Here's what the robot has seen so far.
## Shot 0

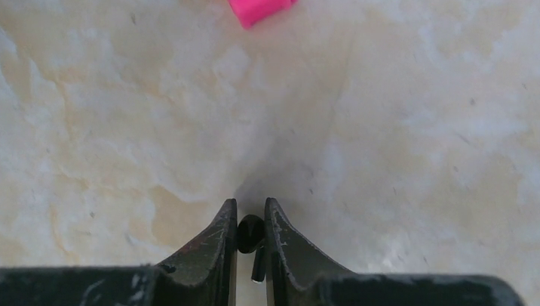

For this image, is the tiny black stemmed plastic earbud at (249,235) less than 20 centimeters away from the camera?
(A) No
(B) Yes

B

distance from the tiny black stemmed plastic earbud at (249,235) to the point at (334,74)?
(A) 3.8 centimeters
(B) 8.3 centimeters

B

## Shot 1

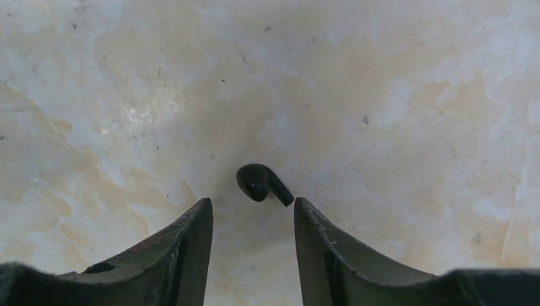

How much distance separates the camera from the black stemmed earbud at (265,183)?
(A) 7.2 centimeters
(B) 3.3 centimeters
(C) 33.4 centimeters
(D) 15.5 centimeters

D

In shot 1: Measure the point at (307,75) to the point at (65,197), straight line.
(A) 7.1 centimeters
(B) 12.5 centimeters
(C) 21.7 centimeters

B

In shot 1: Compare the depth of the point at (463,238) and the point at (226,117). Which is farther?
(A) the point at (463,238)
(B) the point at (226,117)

A

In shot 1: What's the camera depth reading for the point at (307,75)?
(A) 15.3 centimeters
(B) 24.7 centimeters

A

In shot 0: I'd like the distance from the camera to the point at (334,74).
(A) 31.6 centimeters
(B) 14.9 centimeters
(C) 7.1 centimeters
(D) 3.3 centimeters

B

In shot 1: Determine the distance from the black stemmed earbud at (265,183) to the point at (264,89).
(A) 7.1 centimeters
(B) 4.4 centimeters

B

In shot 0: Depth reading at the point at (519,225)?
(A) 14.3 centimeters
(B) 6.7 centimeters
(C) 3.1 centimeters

A

